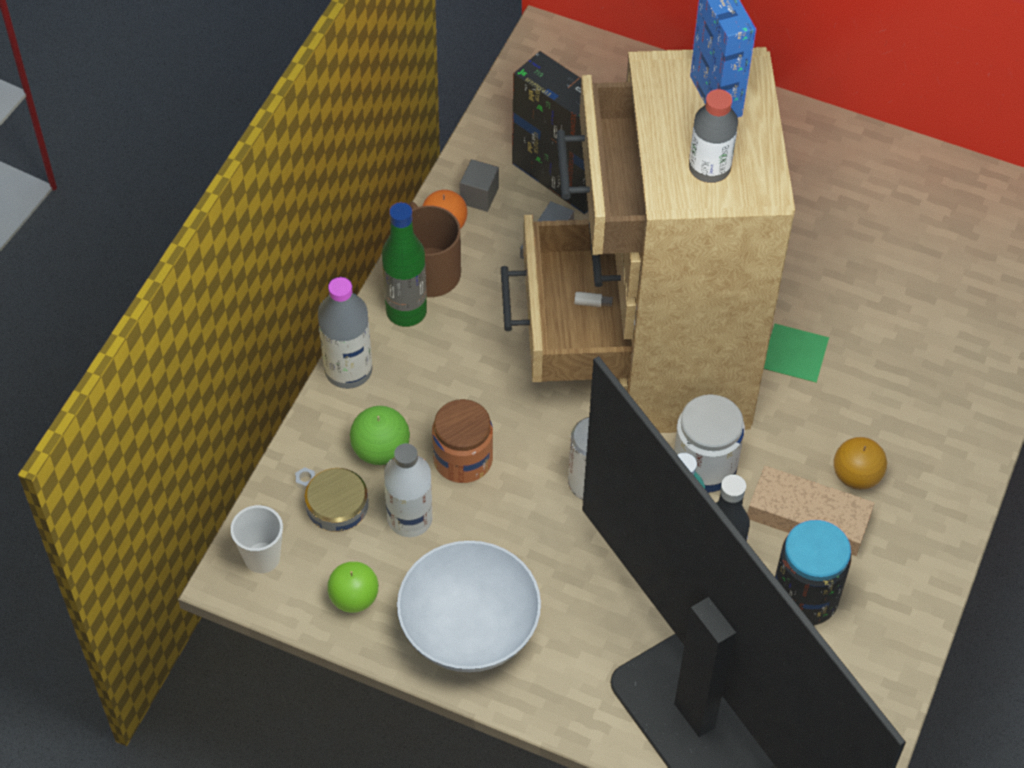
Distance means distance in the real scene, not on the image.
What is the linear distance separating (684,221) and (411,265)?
515 millimetres

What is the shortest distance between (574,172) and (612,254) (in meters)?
0.182

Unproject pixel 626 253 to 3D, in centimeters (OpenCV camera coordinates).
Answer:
(14.6, -16.6, 267.5)

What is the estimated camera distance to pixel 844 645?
9.009 ft

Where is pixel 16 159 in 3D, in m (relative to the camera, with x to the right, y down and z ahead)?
(-0.940, -0.426, 3.983)

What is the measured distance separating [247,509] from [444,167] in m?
0.694

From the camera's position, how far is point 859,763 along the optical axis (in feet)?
7.548

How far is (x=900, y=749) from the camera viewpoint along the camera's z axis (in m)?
2.191

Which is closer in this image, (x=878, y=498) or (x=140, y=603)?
(x=878, y=498)

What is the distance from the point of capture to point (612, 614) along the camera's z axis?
9.080 feet

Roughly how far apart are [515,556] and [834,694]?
1.925 feet

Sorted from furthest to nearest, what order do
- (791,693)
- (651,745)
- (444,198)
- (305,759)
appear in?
1. (305,759)
2. (444,198)
3. (651,745)
4. (791,693)

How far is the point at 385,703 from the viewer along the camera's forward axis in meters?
3.374

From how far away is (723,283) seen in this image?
2632 millimetres

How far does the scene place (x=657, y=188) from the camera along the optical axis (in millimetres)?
2541

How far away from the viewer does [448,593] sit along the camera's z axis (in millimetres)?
2770
